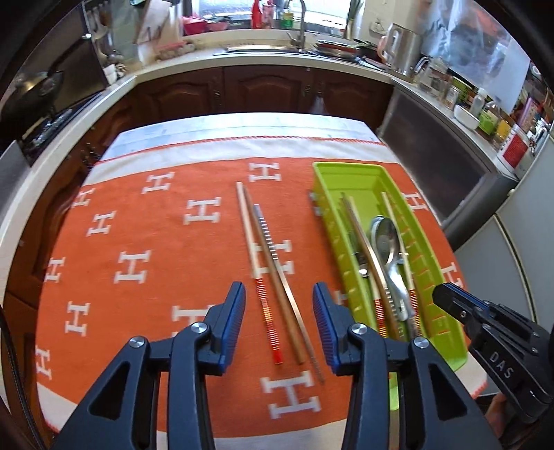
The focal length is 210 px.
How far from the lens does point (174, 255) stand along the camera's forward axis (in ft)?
0.759

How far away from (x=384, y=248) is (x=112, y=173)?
471mm

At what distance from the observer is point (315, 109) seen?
785 millimetres

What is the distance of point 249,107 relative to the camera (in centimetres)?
76.3

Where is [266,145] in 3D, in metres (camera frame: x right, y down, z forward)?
(-0.016, -0.167, 0.364)

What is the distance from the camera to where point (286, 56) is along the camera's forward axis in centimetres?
58.6

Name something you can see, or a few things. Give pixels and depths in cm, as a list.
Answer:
- pale red-banded chopstick (255, 256): 23.5 cm
- metal chopstick (265, 228): 25.7 cm
- wooden chopstick (274, 276): 22.3 cm
- orange cloth (139, 242): 23.6 cm
- green tray (346, 170): 28.6 cm

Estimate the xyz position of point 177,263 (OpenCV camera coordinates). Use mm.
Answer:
(-111, 31, 226)

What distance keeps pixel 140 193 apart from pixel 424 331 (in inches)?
17.34

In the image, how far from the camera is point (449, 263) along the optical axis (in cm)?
24.9

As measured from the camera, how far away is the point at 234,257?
23.7 cm

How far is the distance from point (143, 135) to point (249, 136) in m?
0.264

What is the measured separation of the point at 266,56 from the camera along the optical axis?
57.7 cm

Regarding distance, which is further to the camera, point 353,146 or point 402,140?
point 402,140

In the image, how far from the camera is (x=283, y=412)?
0.148 metres

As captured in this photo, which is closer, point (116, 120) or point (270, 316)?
point (270, 316)

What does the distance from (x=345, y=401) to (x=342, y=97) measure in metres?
1.006
